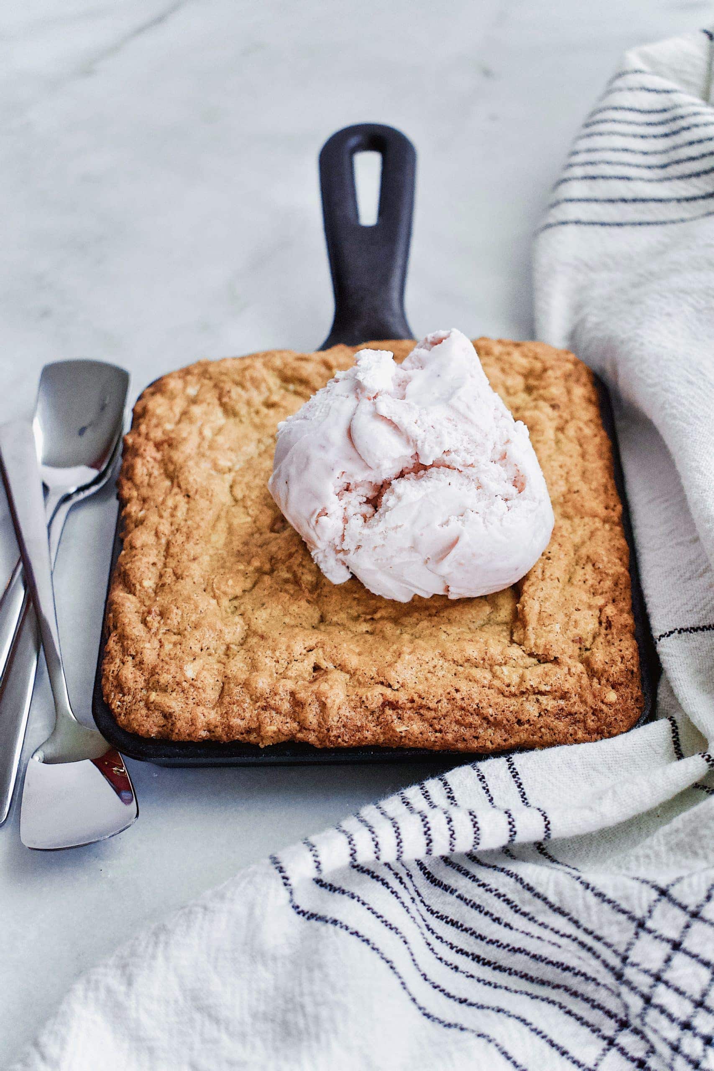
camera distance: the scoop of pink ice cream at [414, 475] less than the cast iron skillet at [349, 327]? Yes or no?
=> Yes.
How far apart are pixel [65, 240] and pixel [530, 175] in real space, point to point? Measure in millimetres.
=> ~155 millimetres.
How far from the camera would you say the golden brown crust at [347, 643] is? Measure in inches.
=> ~13 inches.
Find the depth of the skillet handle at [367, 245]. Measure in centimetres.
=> ~41 centimetres.
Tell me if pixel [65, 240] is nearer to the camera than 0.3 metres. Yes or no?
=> No.
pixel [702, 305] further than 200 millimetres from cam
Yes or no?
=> Yes.
